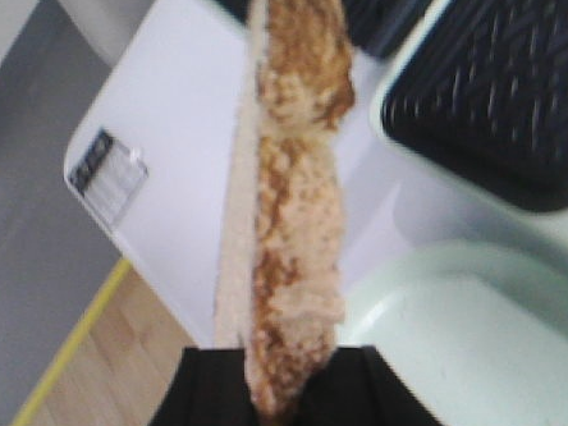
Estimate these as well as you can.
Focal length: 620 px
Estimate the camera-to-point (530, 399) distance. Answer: Approximately 11.7 inches
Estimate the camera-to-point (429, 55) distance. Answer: Approximately 13.2 inches
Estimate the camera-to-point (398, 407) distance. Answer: Approximately 3.3 inches
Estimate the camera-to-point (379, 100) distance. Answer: Approximately 13.8 inches
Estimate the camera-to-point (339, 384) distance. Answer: Approximately 3.6 inches
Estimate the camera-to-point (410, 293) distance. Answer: Approximately 14.1 inches
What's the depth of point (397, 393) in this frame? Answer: Approximately 3.4 inches
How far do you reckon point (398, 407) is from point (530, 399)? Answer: Approximately 9.6 inches
